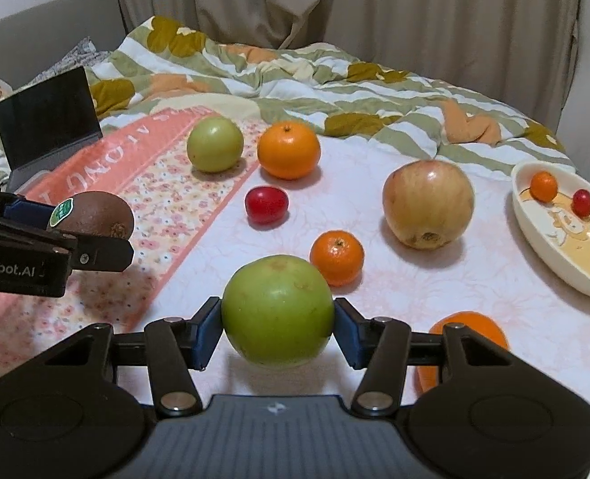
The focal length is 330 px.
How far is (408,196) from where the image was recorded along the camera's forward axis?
0.737 feet

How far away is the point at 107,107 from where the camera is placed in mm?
839

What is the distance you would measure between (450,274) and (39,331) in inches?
12.18

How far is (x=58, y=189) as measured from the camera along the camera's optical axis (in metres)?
0.27

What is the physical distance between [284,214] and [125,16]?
1715 mm

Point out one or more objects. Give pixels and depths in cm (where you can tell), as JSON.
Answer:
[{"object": "bowl", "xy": [570, 237]}, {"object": "green apple", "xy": [277, 310], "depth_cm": 11.9}]

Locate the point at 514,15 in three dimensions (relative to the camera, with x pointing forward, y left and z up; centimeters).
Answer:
(92.2, -93.2, 90.3)

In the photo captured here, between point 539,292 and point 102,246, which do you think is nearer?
point 102,246

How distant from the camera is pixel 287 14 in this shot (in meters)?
1.13

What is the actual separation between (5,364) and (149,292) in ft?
0.42

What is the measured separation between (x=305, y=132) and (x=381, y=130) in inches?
17.37

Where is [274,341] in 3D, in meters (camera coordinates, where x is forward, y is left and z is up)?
(0.119, 0.007, -0.037)

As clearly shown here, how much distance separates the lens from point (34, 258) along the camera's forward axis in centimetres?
9.3

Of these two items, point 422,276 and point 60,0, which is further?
point 60,0

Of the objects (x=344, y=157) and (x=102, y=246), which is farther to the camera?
(x=344, y=157)

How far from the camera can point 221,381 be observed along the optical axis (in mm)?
177

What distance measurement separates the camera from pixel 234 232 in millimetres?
264

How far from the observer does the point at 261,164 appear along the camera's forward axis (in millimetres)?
307
